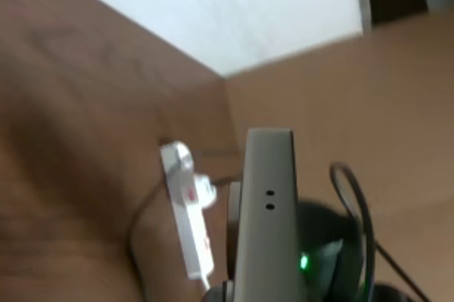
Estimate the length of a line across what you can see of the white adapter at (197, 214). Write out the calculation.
Physical span ≈ 21.0 cm
Edge pixels: (181, 142), (210, 272)
Span in the image = sqrt((210 - 181)^2 + (272 - 142)^2) = 133 px
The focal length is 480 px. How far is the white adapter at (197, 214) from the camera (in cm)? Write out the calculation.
Distance from the camera = focal length * physical span / span in the image = 480 * 21.0 / 133 = 75.8 cm
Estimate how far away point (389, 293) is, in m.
0.380
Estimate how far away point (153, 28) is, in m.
0.830
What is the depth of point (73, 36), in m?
0.598
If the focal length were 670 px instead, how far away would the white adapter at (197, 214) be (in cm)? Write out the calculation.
Distance from the camera = focal length * physical span / span in the image = 670 * 21.0 / 133 = 105.8 cm
